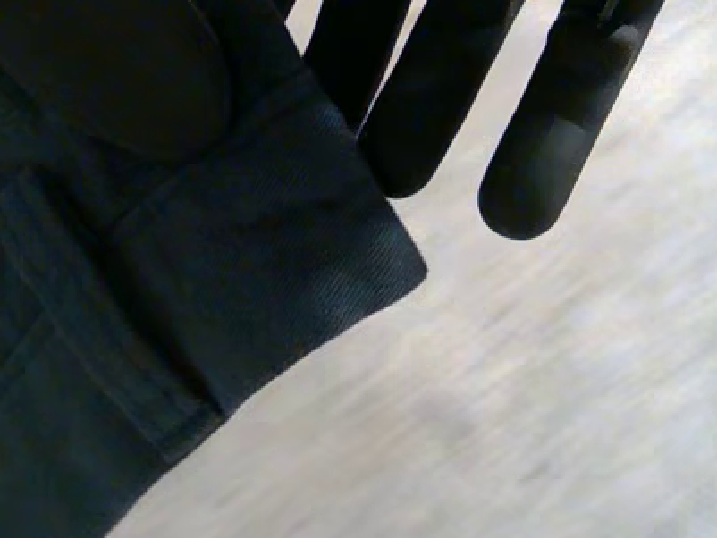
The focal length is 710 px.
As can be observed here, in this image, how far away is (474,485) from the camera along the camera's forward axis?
1.756ft

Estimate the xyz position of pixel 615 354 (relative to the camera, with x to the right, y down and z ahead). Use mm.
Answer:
(208, 69, 596)

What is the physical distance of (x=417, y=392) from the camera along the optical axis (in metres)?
0.547

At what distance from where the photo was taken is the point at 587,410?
0.575 metres

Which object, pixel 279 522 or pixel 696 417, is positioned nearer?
pixel 279 522

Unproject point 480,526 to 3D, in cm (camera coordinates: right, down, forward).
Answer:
(8.6, 18.4, 52.7)

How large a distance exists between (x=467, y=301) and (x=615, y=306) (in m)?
0.131

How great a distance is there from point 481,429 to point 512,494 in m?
0.049

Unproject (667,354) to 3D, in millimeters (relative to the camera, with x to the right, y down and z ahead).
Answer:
(254, 70, 607)

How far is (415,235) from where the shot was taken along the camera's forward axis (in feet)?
1.934

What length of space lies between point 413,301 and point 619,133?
27.3 centimetres

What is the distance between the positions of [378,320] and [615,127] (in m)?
0.310

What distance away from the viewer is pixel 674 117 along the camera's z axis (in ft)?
2.280

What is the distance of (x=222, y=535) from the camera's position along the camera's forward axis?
48.4 cm

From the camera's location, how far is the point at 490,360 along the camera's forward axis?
1.868 ft

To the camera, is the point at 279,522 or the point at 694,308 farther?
the point at 694,308

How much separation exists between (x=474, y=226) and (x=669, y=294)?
18.0 cm

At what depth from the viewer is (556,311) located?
597 millimetres

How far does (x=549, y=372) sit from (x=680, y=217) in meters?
0.206

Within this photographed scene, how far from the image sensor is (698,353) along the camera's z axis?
614 mm
